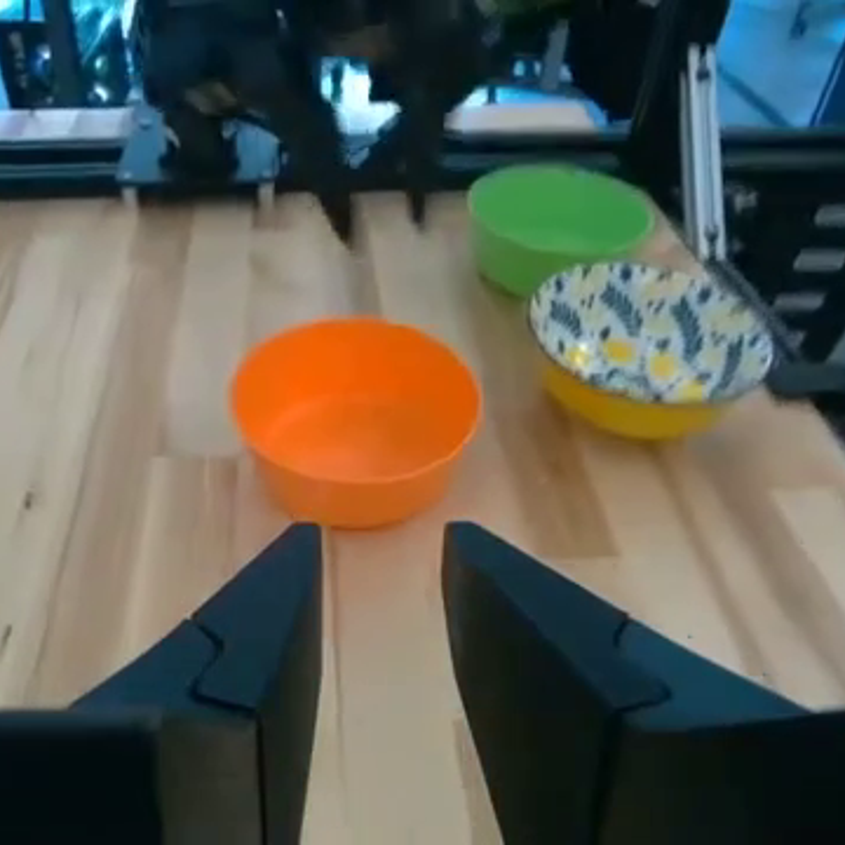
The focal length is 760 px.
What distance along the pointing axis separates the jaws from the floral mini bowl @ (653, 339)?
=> Approximately 32.7 centimeters.
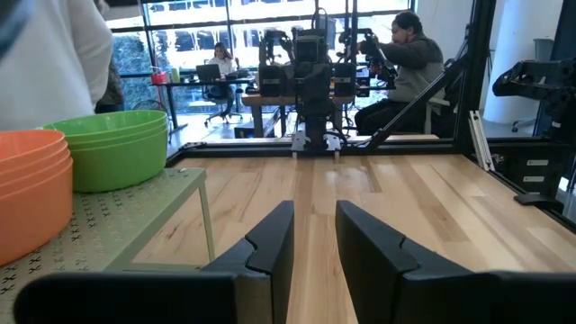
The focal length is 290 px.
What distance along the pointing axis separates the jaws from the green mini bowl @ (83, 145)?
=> Approximately 13.4 centimeters.
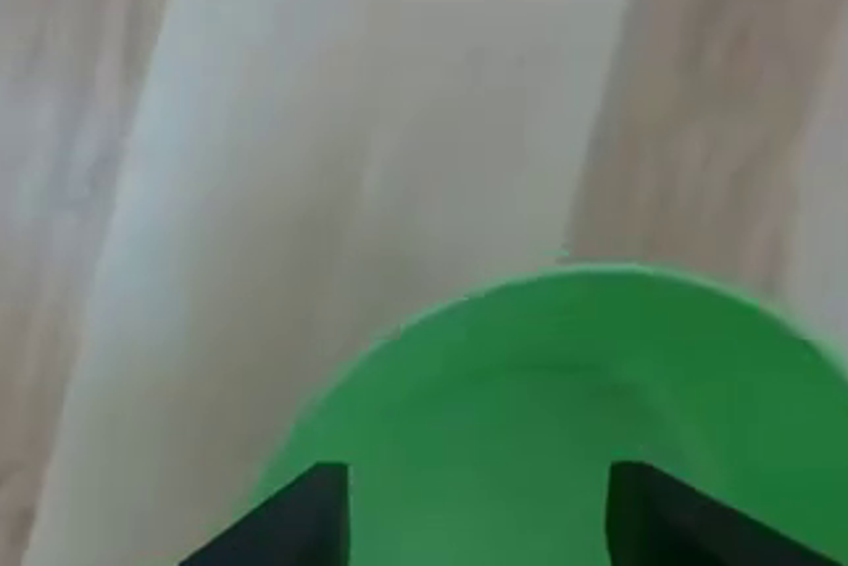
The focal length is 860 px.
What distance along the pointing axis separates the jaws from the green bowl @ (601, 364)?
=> Approximately 6.2 centimeters.
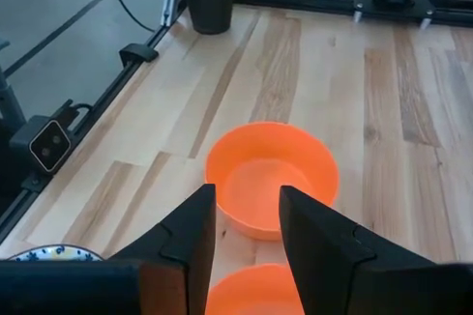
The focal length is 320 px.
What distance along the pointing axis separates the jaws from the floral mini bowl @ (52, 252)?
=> Approximately 9.1 centimeters.
